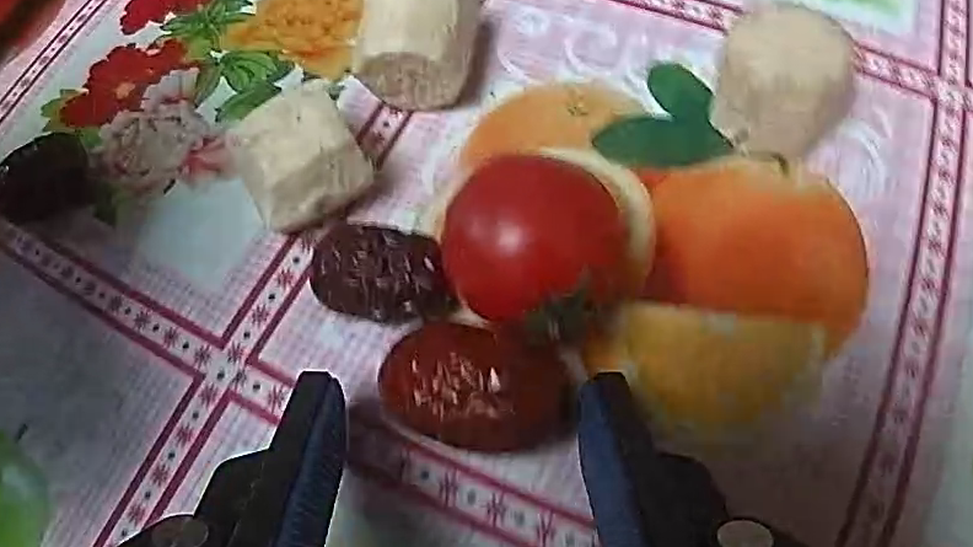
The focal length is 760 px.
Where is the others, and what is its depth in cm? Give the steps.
Position in the image: (300, 159)
Edge pixels: (245, 188), (352, 130)
Span in pixels = √((352 − 245)² + (188 − 130)²) = 122 px
True span ≈ 2.5 cm
Distance from the camera = focal length × true span / span in pixels = 760 × 2.5 / 122 = 15.6 cm
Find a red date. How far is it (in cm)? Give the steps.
Position in the image: (472, 387)
Edge pixels: (465, 450), (487, 327)
Span in pixels = √((487 − 465)² + (450 − 327)²) = 125 px
True span ≈ 2.1 cm
Distance from the camera = focal length × true span / span in pixels = 760 × 2.1 / 125 = 12.8 cm
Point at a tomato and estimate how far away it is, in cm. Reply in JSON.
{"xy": [537, 237], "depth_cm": 11.8}
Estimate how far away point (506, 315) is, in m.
0.121
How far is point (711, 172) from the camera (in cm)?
14.9
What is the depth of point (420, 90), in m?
0.163
